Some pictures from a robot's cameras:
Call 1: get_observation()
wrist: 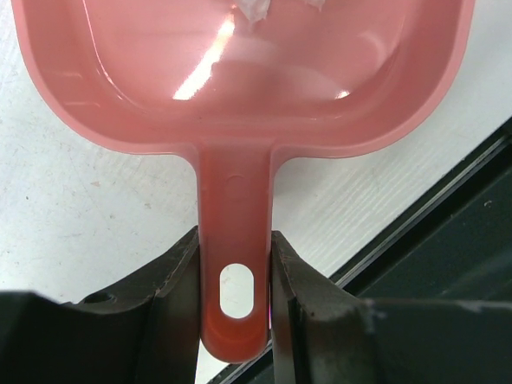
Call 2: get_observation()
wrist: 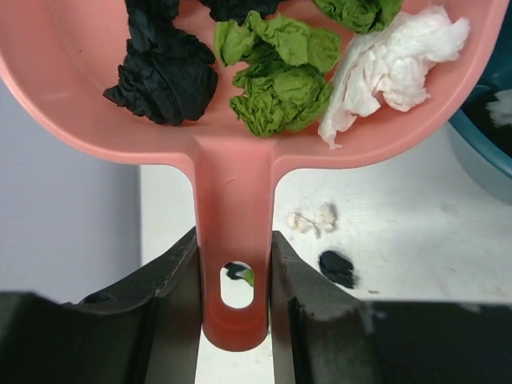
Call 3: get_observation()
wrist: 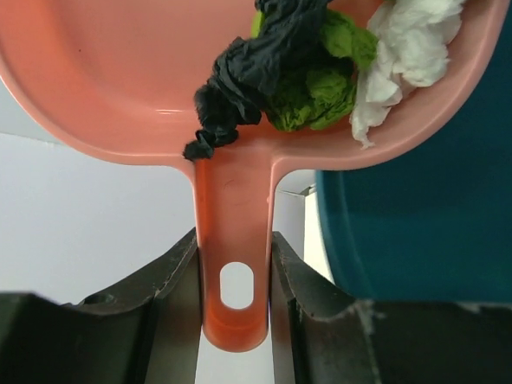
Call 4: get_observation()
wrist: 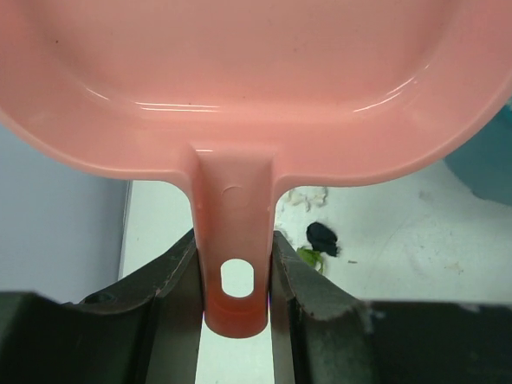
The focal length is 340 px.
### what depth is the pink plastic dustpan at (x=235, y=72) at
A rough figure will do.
111 mm.

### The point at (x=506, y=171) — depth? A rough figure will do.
278 mm.

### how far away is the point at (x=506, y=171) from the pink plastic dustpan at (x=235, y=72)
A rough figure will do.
269 mm.

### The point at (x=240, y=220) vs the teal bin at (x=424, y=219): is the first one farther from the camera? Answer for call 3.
Nope.

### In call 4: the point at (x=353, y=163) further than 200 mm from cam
Nope.

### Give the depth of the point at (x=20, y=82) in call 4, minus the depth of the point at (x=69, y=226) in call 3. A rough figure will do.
-468 mm.

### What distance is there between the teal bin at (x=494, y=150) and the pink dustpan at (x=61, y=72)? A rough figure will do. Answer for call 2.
167 mm.

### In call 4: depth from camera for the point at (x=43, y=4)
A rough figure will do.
98 mm.

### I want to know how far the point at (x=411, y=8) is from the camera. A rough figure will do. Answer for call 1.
126 mm.

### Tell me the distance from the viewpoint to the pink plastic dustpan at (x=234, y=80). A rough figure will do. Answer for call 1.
139 mm.

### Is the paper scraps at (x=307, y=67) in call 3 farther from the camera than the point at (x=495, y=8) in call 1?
Nope.

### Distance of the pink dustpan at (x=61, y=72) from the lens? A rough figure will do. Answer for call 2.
110 mm.

